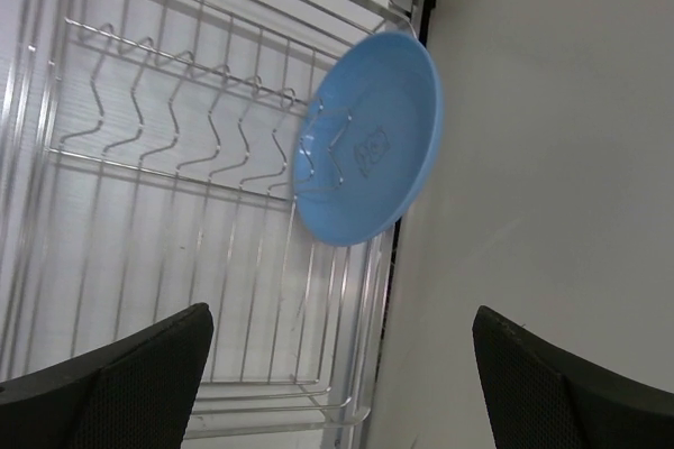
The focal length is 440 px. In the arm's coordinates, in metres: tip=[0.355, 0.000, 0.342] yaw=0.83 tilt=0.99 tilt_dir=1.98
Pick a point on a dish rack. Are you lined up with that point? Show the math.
Dish rack: pixel (155, 103)
Going straight down, the gripper lands at: (177, 274)
Gap right in the picture: about -0.020 m
Gap up in the picture: about 0.161 m
Picture right, in the arm's axes = (cos(yaw), sin(yaw)) = (cos(0.83), sin(0.83)) = (0.675, 0.738)
Picture up, in the arm's axes = (-sin(yaw), cos(yaw)) = (-0.738, 0.675)
Move = gap right * picture right + gap up * picture up = -0.020 * (0.675, 0.738) + 0.161 * (-0.738, 0.675) = (-0.132, 0.094) m
Goal = tip + move = (0.355, 0.000) + (-0.132, 0.094) = (0.223, 0.094) m
Distance to move = sqrt((-0.132)^2 + 0.094^2) = 0.162 m
Lined up (within 0.02 m)? 0.162 >= 0.02, so no
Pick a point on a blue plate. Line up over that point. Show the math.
Blue plate: pixel (367, 145)
Going straight down, the gripper lands at: (177, 274)
Gap right in the picture: about 0.156 m
Gap up in the picture: about 0.125 m
Picture right, in the arm's axes = (cos(yaw), sin(yaw)) = (cos(0.83), sin(0.83)) = (0.675, 0.738)
Picture up, in the arm's axes = (-sin(yaw), cos(yaw)) = (-0.738, 0.675)
Move = gap right * picture right + gap up * picture up = 0.156 * (0.675, 0.738) + 0.125 * (-0.738, 0.675) = (0.013, 0.200) m
Goal = tip + move = (0.355, 0.000) + (0.013, 0.200) = (0.368, 0.200) m
Distance to move = sqrt(0.013^2 + 0.200^2) = 0.200 m
Lined up already (within 0.02 m)? 0.200 >= 0.02, so no
